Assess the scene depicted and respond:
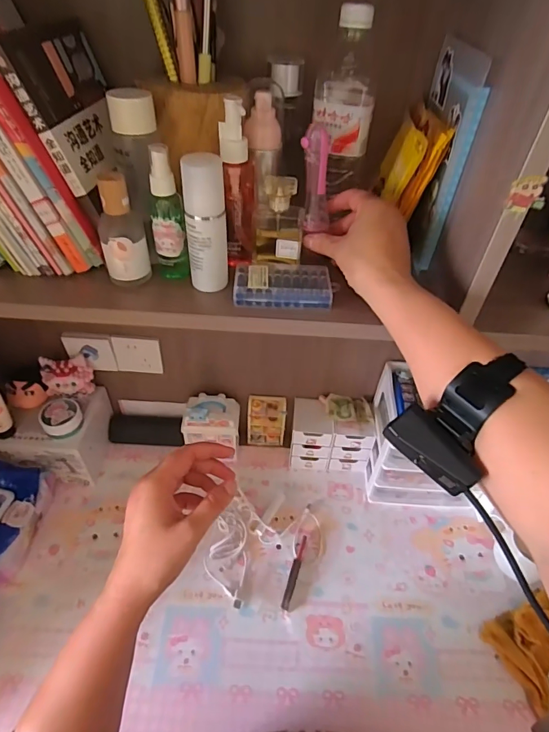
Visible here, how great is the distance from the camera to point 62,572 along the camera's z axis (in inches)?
29.26

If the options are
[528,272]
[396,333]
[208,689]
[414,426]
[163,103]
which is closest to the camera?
[414,426]

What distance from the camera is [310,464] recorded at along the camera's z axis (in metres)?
0.89

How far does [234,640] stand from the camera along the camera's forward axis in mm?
663

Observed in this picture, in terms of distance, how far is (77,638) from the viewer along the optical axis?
1.054 feet

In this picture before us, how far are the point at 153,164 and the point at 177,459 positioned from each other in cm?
26.9

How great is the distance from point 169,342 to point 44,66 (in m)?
0.46

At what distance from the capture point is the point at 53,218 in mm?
418

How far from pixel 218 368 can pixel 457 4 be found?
61.6 cm

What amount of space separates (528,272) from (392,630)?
581mm

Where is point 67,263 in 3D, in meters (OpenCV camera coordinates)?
(-0.217, -0.108, 0.443)

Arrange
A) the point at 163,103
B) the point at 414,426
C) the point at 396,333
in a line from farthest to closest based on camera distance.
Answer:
the point at 163,103 → the point at 396,333 → the point at 414,426

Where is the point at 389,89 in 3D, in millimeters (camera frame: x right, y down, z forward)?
(131, -314, 480)

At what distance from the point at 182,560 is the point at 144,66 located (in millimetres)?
522

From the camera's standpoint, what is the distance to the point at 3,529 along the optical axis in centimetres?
67.7

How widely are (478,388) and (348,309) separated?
0.16 metres

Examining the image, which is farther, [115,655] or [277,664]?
[277,664]

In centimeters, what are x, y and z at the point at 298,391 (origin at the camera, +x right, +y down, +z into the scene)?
(4.8, 5.1, 85.3)

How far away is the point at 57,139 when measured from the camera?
389mm

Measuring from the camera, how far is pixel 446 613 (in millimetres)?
707

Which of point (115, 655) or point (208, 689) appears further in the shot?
point (208, 689)

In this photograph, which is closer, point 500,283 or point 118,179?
point 118,179

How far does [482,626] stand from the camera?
0.69m
